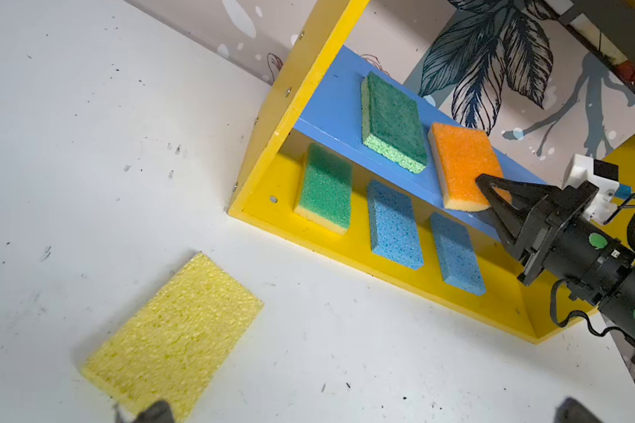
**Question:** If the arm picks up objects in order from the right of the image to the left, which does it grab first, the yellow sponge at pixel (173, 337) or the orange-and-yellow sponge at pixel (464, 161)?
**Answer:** the orange-and-yellow sponge

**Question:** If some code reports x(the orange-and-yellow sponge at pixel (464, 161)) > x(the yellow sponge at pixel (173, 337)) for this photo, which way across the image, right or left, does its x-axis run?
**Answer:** right

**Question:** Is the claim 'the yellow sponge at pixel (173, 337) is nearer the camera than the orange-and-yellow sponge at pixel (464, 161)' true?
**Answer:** yes

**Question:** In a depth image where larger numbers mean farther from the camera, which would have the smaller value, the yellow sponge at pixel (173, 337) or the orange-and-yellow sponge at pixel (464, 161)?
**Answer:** the yellow sponge

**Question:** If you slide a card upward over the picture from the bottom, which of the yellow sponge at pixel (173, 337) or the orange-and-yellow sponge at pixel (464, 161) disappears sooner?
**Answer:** the yellow sponge

